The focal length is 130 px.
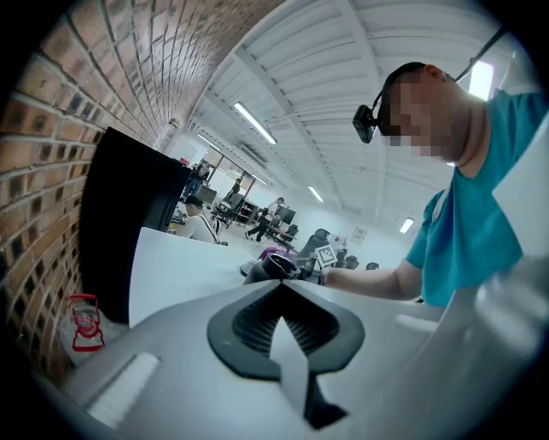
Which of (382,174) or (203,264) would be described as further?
(382,174)

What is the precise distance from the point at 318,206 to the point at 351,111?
3326 mm

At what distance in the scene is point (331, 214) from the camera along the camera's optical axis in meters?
4.377

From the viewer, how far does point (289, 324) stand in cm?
8.9

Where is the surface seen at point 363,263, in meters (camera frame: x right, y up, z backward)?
(2.806, -1.481, -3.648)

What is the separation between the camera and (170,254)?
38.0 cm

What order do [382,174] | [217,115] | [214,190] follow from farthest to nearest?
[214,190] → [217,115] → [382,174]

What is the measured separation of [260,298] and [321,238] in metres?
2.156

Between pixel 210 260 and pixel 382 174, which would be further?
pixel 382 174

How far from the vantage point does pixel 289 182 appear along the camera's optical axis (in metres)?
4.723

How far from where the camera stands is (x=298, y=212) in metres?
4.629

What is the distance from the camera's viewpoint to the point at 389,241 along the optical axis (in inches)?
135.64

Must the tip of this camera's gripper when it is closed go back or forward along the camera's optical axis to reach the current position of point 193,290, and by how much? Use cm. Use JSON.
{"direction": "forward", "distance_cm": 19.7}

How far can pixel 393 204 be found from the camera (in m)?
2.993

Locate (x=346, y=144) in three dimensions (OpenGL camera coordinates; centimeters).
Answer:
(136.7, 144.3, -219.5)

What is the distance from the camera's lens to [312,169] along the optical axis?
383.8cm

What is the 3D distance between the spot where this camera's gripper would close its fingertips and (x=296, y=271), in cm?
21.7

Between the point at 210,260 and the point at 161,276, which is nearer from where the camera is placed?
the point at 161,276

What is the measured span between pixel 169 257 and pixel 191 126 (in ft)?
18.906

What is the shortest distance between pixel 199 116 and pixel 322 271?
536.2 centimetres

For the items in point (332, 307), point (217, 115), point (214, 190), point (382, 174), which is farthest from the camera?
point (214, 190)

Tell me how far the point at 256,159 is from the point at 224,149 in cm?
135.9

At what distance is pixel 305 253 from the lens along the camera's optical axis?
204.4 centimetres

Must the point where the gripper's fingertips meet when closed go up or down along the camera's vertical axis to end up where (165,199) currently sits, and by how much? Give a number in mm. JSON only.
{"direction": "up", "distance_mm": 128}

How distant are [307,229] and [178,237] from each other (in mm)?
4229

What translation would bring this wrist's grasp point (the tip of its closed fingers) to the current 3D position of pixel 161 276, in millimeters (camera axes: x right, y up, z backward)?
(-330, -110, -165)

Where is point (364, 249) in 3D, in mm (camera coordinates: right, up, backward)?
(2870, -1047, -3753)
